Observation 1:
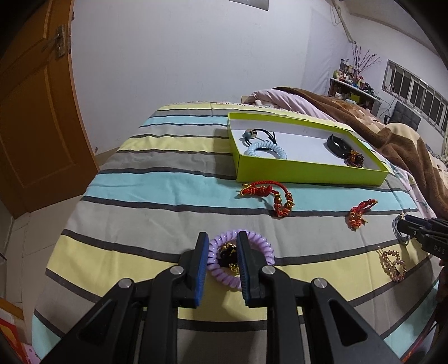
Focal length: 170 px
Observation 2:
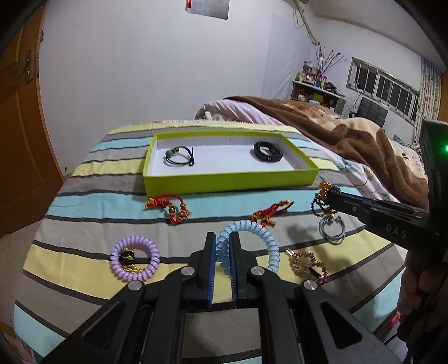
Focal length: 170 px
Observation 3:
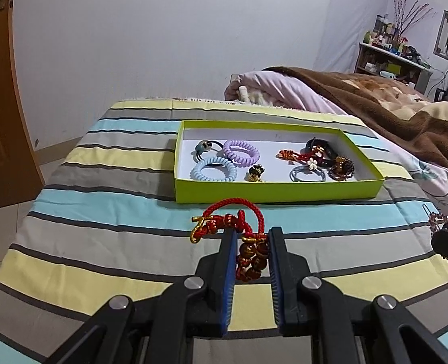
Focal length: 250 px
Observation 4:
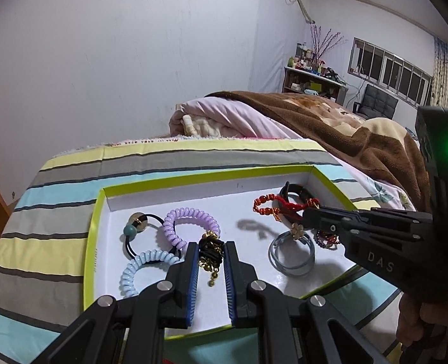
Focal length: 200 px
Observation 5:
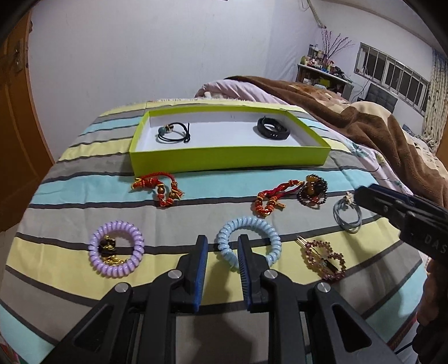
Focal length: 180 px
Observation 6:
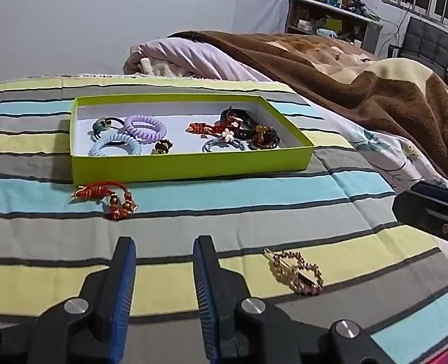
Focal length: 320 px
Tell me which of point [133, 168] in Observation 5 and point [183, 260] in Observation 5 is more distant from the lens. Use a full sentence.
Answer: When point [133, 168] in Observation 5 and point [183, 260] in Observation 5 are compared by camera distance, the farther is point [133, 168] in Observation 5.
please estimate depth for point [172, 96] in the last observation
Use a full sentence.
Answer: Seen from the camera, point [172, 96] in the last observation lies at a depth of 42.6 cm.
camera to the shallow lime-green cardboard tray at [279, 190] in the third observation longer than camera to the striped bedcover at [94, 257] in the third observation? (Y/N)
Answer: Y
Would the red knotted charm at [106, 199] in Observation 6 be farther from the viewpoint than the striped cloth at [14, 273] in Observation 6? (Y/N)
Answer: Y
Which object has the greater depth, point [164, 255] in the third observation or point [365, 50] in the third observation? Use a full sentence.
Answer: As for point [164, 255] in the third observation and point [365, 50] in the third observation, the farther away is point [365, 50] in the third observation.
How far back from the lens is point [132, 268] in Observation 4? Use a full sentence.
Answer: Point [132, 268] in Observation 4 appears at a camera distance of 13.7 cm.
